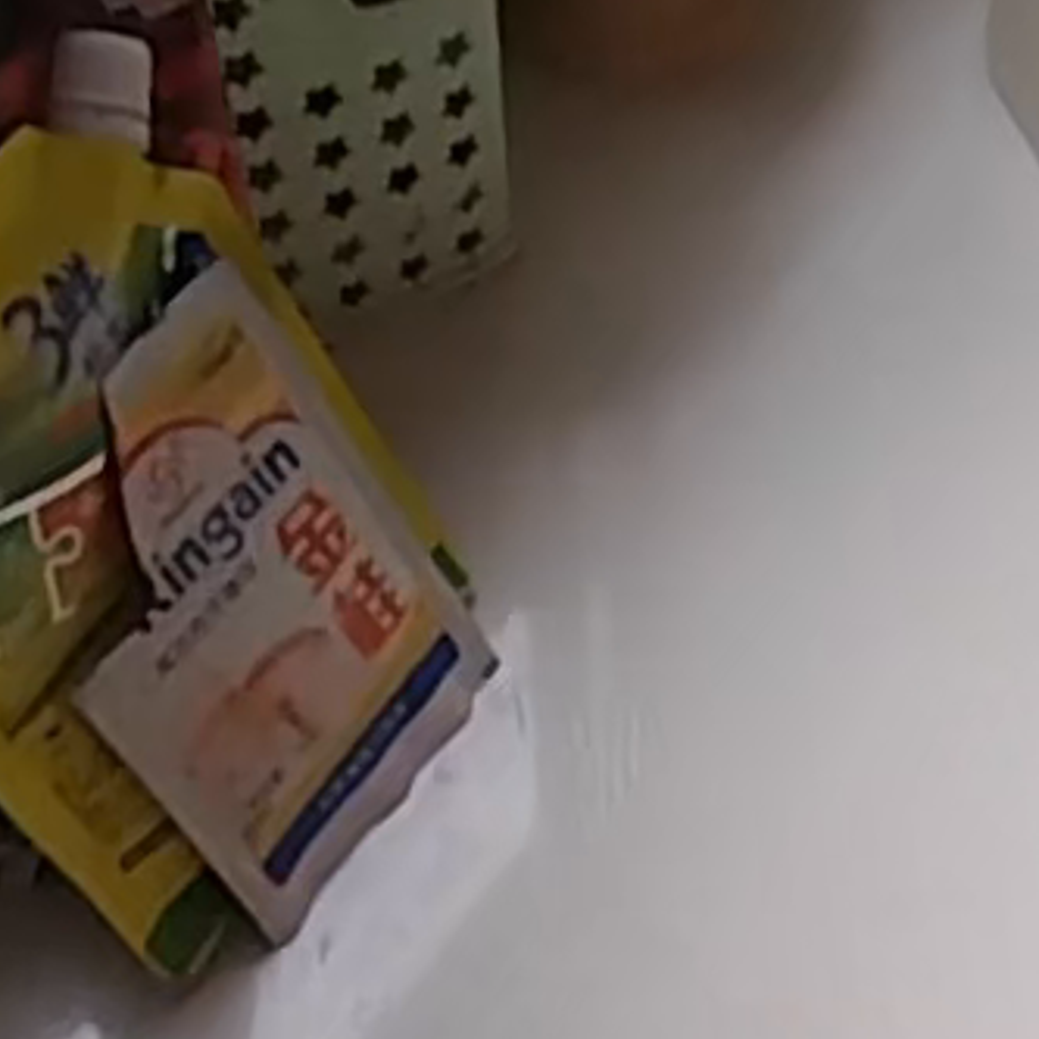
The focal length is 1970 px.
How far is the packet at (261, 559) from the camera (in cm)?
43.1
